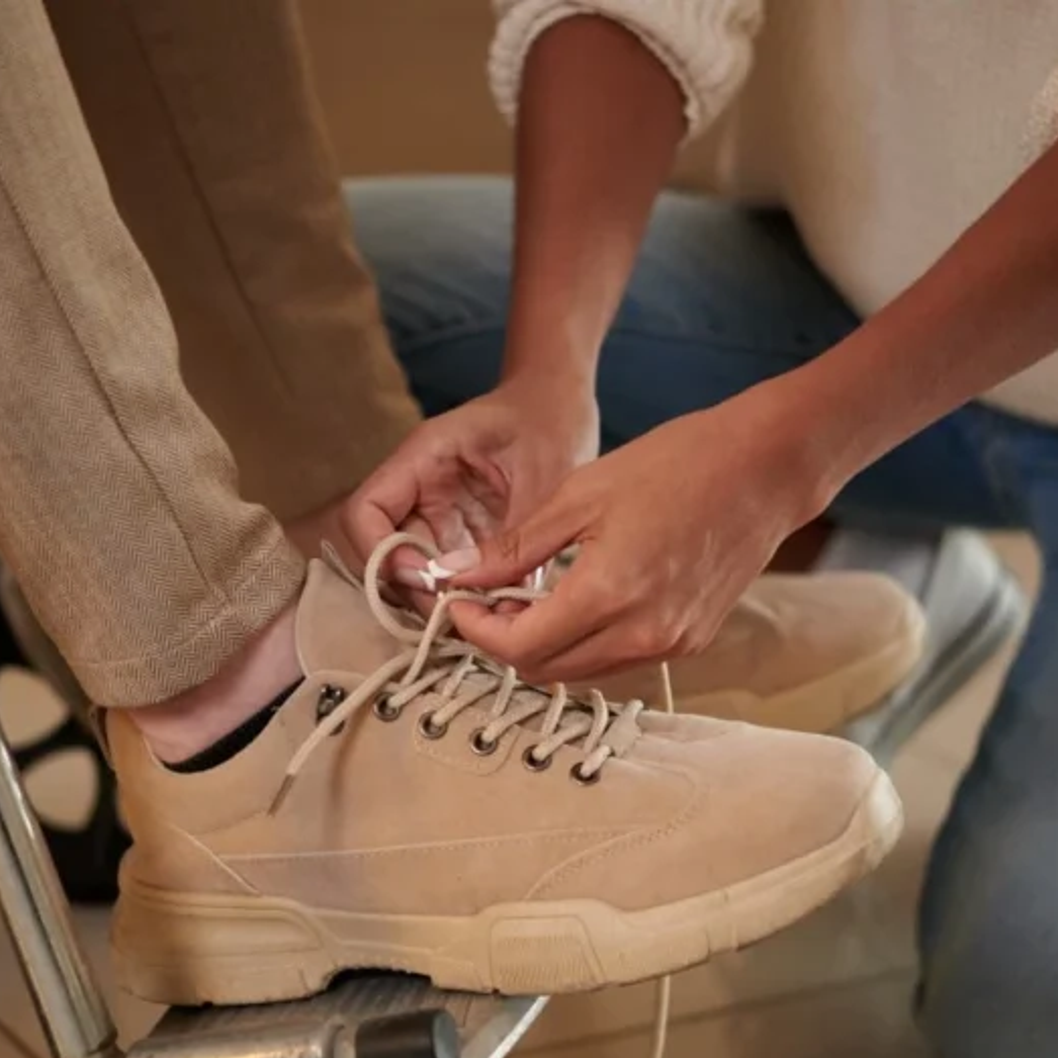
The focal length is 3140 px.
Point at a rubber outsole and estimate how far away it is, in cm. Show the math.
Position in the image: (472, 947)
Opposite edges: (118, 965), (889, 848)
Apparent span = √((889 − 118)² + (965 − 848)²) = 780 px
True span ≈ 28.0 cm
Distance from the camera = focal length × true span / apparent span = 3140 × 28.0 / 780 = 112.7 cm
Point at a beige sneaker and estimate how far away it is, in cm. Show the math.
Position in the image: (474, 832)
Opposite edges: (132, 838), (897, 820)
Apparent span = √((897 − 132)² + (838 − 820)²) = 765 px
True span ≈ 27.4 cm
Distance from the camera = focal length × true span / apparent span = 3140 × 27.4 / 765 = 112.5 cm
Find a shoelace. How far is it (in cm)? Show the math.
Position in the image: (504, 713)
Opposite edges: (373, 551), (666, 1048)
Apparent span = √((666 − 373)² + (1048 − 551)²) = 577 px
True span ≈ 20.8 cm
Distance from the camera = focal length × true span / apparent span = 3140 × 20.8 / 577 = 113.2 cm
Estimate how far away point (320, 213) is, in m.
1.271
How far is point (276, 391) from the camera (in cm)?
126.0
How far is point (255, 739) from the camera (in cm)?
112.2
